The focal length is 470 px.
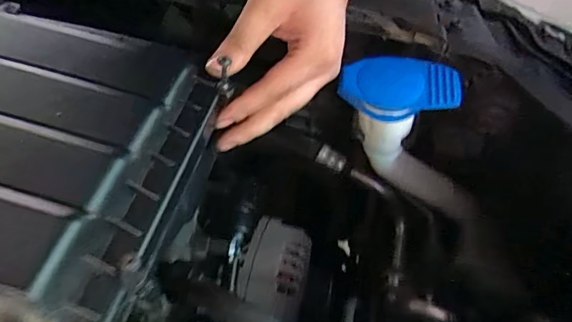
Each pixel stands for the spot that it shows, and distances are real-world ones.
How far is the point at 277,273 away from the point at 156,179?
0.259 m

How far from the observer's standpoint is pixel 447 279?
0.542 metres

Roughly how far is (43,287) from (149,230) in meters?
0.059

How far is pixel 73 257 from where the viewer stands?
22.0 centimetres

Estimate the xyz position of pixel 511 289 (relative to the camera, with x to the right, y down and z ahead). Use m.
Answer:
(0.210, 0.120, 0.436)

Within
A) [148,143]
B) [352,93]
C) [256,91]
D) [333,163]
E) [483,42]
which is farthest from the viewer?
[333,163]

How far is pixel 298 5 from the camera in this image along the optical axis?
320mm

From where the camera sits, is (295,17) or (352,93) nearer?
(295,17)

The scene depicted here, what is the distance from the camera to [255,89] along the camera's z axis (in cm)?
31.9

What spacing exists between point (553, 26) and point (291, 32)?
295 millimetres

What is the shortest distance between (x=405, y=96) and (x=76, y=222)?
0.915 ft

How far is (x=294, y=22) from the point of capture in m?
0.321

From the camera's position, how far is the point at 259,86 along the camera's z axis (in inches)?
12.58

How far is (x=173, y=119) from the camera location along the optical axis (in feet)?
0.962

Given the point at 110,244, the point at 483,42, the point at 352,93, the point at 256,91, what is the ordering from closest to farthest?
the point at 110,244, the point at 256,91, the point at 352,93, the point at 483,42

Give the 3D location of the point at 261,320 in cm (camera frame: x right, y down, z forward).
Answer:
(-1.3, 8.3, 24.2)

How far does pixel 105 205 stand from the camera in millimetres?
241

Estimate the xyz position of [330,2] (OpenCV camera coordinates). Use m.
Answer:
(0.032, -0.112, 0.331)

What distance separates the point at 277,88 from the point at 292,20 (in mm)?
48

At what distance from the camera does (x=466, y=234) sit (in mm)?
549

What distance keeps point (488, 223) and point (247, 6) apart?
1.199 ft

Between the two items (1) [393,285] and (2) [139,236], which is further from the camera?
(1) [393,285]

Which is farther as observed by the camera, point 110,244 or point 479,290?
point 479,290
